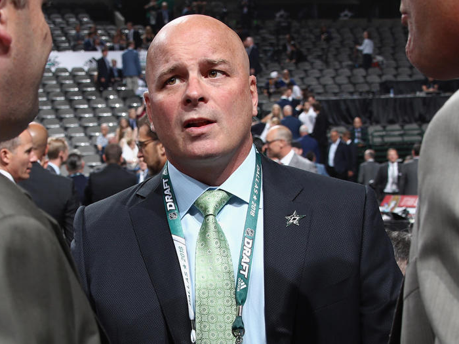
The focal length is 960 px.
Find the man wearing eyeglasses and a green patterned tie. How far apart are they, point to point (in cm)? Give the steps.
Man wearing eyeglasses: pixel (150, 147), depth ≈ 369.0 cm
Green patterned tie: pixel (213, 274), depth ≈ 184.4 cm
Difference across the image ≈ 38.3 cm
Depth difference = 369.0 − 184.4 = 184.6 cm
Total distance = √(difference across the image² + depth difference²) = √(38.3² + 184.6²) = 188.5 cm
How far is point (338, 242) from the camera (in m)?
1.911
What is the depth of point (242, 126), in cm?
199.3
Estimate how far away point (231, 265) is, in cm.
185.5
